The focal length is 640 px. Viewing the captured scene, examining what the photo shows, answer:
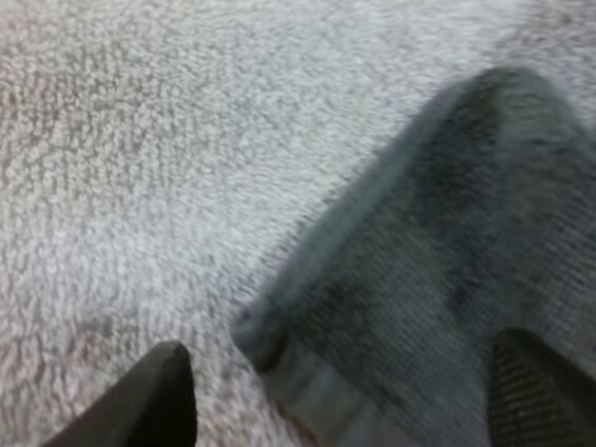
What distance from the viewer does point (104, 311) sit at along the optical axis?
0.440ft

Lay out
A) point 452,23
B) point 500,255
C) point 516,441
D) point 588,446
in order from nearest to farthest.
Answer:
point 588,446, point 516,441, point 500,255, point 452,23

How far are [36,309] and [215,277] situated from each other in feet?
0.120

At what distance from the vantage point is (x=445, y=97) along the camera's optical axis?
17.3 centimetres

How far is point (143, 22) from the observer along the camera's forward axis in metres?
0.147

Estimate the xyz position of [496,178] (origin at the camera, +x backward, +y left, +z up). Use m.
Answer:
(-0.169, -0.052, 0.012)

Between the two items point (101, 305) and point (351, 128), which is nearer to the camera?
point (101, 305)

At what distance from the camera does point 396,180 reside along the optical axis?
164 mm

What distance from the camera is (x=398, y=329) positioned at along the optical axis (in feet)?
0.514

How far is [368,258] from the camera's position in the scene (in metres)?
0.157

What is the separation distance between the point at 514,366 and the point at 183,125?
8.8 cm

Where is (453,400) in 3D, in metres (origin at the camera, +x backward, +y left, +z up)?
(-0.157, -0.038, -0.043)

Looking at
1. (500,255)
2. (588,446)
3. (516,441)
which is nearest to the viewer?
(588,446)

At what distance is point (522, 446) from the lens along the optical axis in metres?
0.096

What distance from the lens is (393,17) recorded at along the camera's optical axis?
0.172m

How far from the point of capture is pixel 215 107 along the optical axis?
15.0cm

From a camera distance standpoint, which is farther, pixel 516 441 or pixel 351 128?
pixel 351 128

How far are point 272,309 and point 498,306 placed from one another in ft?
0.176

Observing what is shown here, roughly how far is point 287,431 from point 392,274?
0.148 feet

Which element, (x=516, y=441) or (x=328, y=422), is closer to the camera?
(x=516, y=441)

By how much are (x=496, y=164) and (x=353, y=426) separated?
7.8cm

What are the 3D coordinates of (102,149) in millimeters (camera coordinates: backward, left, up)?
(-139, 42, 16)

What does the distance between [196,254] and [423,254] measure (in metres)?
0.057
